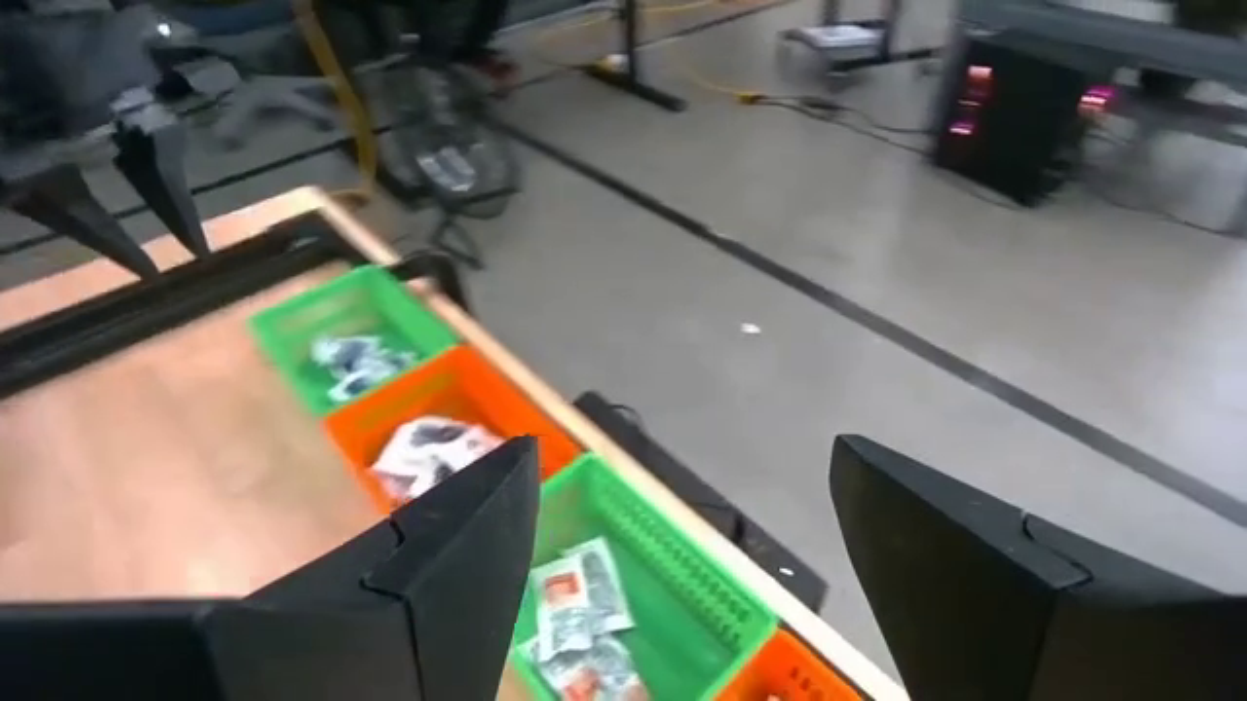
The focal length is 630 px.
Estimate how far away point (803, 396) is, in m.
1.646
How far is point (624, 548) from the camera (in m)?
0.401
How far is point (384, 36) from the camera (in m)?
3.038
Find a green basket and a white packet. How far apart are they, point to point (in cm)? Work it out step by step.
Green basket: at (704, 629), depth ≈ 36.4 cm
White packet: at (608, 602), depth ≈ 37.4 cm
Gap in the image plane ≈ 5.7 cm
Depth gap = 37.4 − 36.4 = 1.0 cm
Distance = √(gap in the image plane² + depth gap²) = √(5.7² + 1.0²) = 5.8 cm
